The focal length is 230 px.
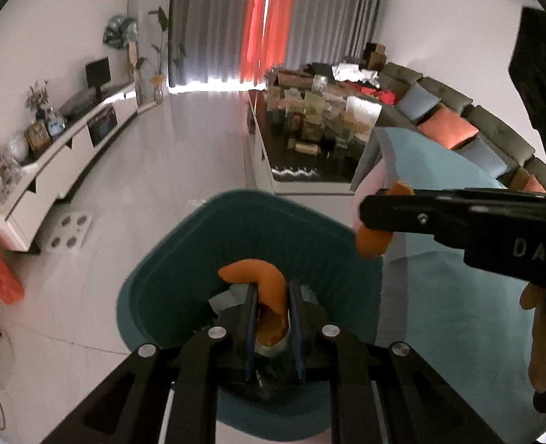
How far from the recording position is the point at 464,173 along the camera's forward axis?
10.76 inches

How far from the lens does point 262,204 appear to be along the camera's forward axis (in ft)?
0.82

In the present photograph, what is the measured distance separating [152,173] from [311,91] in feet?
4.23

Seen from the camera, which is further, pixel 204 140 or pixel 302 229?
pixel 204 140

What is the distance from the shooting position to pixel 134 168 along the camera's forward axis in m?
1.40

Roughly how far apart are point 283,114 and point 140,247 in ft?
3.03

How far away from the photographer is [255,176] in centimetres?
140.5

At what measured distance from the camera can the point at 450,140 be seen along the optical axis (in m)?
1.34

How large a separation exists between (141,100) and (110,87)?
1.837 ft

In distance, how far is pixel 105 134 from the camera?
4.877 feet

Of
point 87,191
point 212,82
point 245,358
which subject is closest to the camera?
point 245,358

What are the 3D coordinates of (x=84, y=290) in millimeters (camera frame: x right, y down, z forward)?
(-834, 293, 732)

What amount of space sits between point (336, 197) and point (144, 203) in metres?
1.03

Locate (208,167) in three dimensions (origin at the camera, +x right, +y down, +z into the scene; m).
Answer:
(-0.433, -0.369, 1.481)

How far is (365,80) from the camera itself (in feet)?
7.62

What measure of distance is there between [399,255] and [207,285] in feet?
0.69

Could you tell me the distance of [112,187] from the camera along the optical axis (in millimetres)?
1240

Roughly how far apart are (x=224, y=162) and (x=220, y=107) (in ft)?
4.12

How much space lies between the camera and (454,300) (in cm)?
12.1

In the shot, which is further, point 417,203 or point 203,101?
point 203,101

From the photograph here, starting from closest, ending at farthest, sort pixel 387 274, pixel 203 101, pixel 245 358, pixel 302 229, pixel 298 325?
pixel 245 358 < pixel 298 325 < pixel 387 274 < pixel 302 229 < pixel 203 101

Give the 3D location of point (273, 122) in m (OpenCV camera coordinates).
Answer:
(0.001, -0.502, 1.091)
